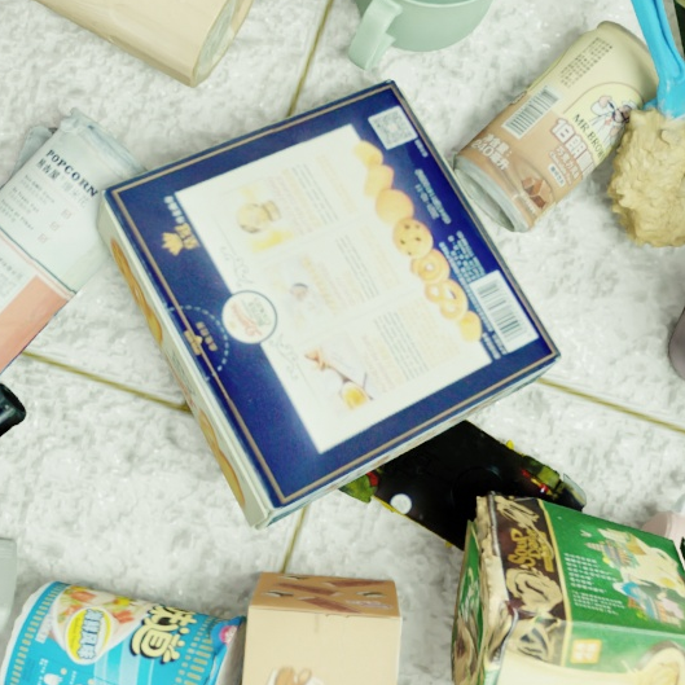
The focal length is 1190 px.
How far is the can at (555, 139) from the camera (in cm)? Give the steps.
Edges: (478, 207), (646, 47)
True size ≈ 12.7 cm
Size in pixels = √((646 - 478)² + (207 - 47)²) = 232 px
Distance from the camera = focal length · true size / size in pixels = 1190 · 12.7 / 232 = 65.1 cm
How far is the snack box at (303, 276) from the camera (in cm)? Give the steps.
Edges: (250, 132), (411, 448)
True size ≈ 18.4 cm
Size in pixels = √((411 - 250)² + (448 - 132)²) = 355 px
Distance from the camera = focal length · true size / size in pixels = 1190 · 18.4 / 355 = 61.7 cm
